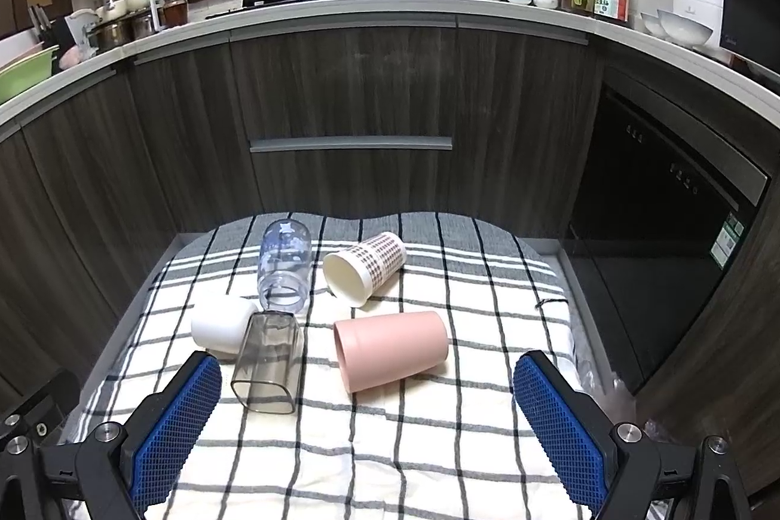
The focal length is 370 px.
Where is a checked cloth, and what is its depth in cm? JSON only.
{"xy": [415, 496], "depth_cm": 27.0}
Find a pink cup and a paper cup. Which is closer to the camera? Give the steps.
Pink cup: at (385, 348), depth: about 33.4 cm
Paper cup: at (358, 269), depth: about 41.6 cm
Depths: 33.4 < 41.6
Closer: pink cup
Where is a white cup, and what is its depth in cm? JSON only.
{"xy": [219, 318], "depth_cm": 36.9}
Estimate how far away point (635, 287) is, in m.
0.66
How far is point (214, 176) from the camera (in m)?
1.11
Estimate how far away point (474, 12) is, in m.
0.72
